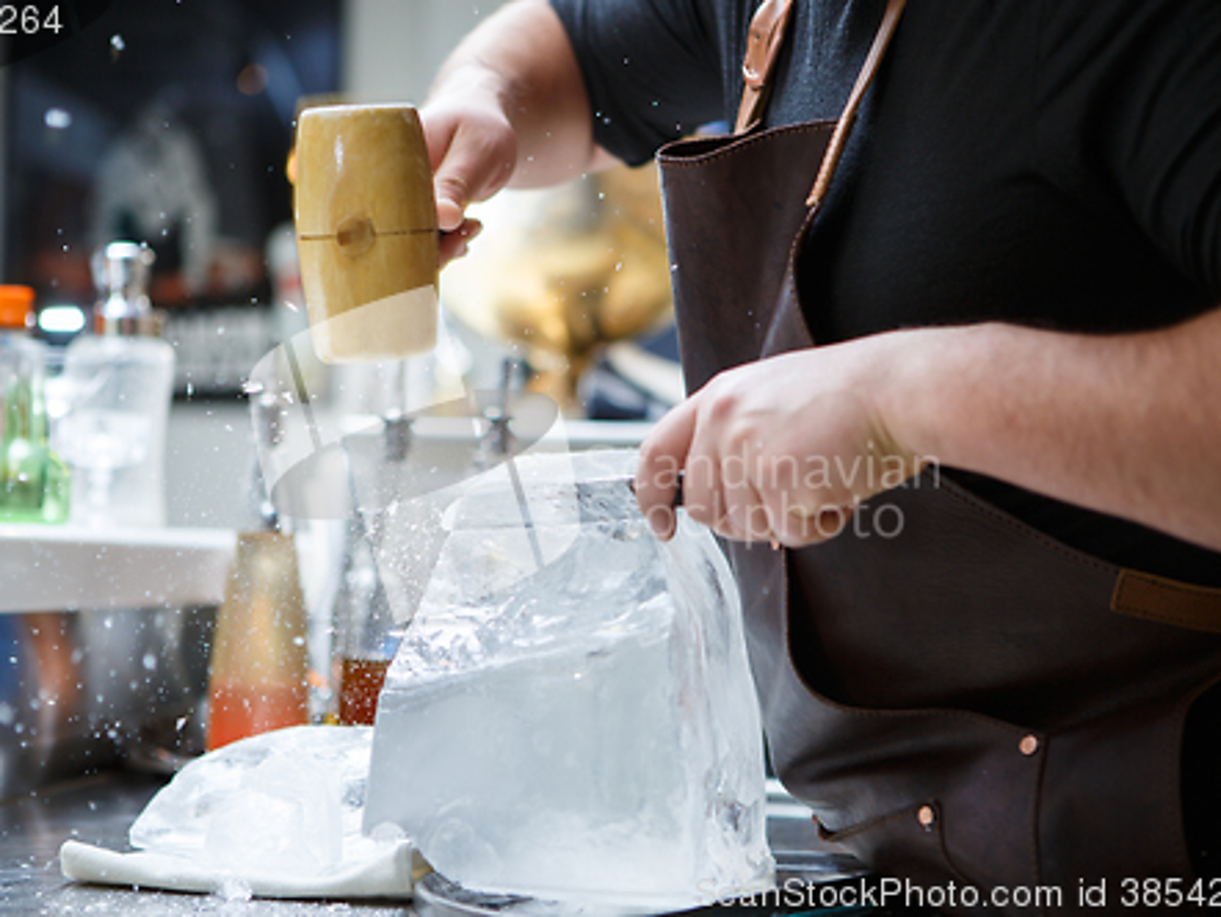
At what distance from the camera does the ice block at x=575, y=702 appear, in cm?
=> 84.2 cm
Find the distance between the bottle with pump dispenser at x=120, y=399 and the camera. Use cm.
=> 149.5 cm
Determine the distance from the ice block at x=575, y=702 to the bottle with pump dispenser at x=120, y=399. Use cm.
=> 78.6 cm
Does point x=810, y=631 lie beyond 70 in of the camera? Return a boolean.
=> false
